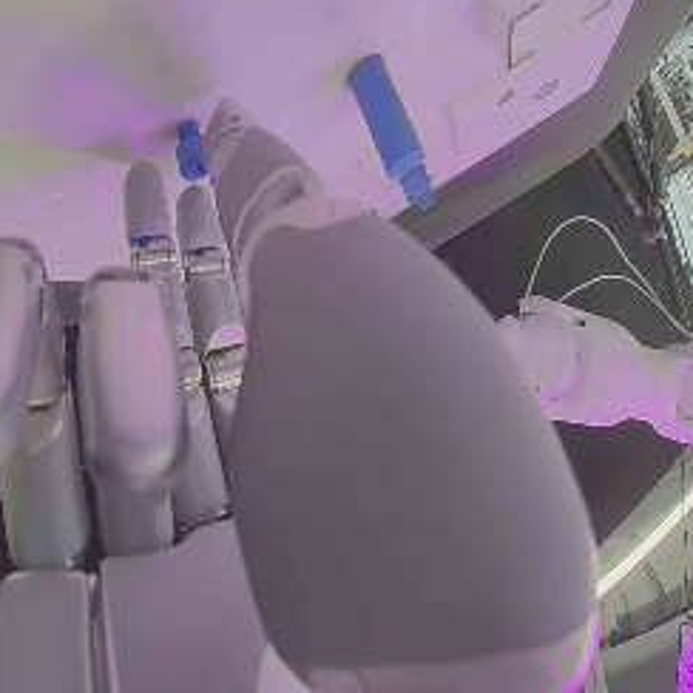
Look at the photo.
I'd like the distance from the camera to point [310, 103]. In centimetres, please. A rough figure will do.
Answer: That's 15 cm.
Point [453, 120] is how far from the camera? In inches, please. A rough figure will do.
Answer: It's roughly 9 in from the lens.
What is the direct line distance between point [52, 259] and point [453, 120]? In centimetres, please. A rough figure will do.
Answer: Estimated: 26 cm.
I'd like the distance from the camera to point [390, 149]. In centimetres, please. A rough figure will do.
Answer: That's 13 cm.
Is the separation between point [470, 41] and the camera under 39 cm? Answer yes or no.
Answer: Yes.
